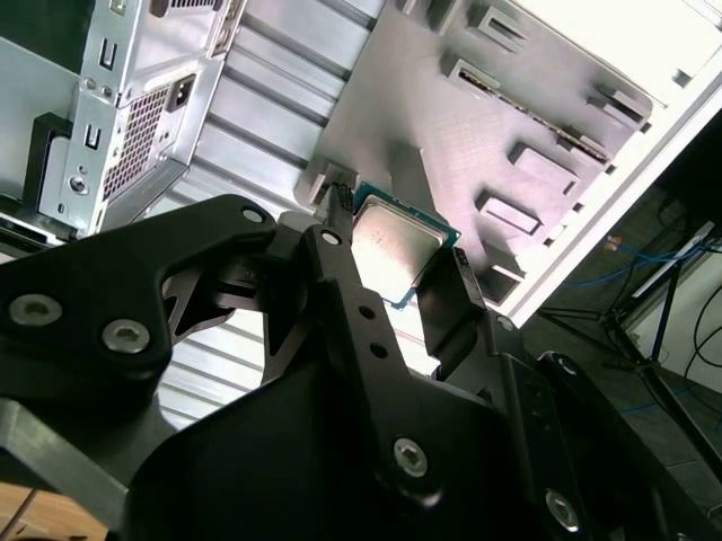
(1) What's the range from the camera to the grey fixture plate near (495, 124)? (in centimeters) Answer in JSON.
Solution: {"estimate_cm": 35.0}
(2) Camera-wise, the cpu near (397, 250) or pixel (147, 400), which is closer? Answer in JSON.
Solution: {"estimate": "pixel (147, 400)"}
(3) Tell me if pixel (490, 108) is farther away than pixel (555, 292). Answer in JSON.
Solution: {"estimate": false}
